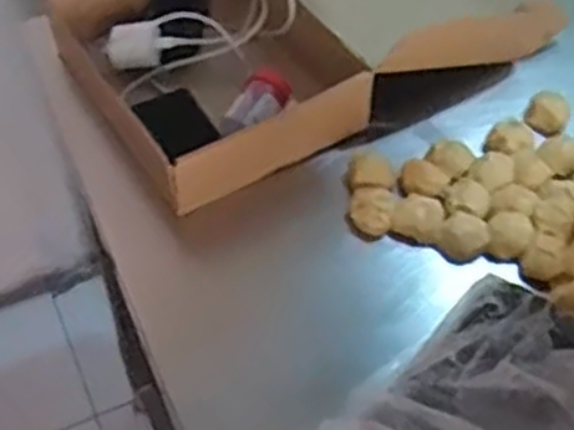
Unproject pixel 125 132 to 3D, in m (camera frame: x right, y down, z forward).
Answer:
(-0.151, -0.077, 0.847)

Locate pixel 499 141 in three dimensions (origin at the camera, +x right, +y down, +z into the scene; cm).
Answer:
(19.5, -6.8, 82.6)

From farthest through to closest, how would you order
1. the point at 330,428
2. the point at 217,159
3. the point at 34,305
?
1. the point at 34,305
2. the point at 217,159
3. the point at 330,428

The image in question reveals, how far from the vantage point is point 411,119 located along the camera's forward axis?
0.858 meters

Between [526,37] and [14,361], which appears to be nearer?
[526,37]

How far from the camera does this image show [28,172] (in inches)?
60.25

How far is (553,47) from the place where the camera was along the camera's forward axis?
933 millimetres

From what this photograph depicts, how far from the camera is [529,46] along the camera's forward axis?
907 millimetres

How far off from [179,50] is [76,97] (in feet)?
0.400

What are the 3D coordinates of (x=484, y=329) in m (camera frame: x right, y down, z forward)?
(0.141, 0.082, 0.642)

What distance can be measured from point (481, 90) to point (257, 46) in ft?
0.737

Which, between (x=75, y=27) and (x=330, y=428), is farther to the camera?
(x=75, y=27)

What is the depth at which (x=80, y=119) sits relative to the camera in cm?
90.8

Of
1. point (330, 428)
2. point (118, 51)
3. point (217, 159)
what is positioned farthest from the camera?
point (118, 51)

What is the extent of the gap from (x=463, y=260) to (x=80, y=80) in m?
0.421

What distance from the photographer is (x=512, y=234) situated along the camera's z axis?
0.765 meters

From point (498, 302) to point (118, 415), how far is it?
40.04 inches

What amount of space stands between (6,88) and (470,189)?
889mm

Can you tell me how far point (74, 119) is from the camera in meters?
0.915

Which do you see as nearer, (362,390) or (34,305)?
(362,390)

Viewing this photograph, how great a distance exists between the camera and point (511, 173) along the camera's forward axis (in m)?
0.805

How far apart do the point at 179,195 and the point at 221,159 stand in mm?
47

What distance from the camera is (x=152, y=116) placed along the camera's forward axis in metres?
0.786
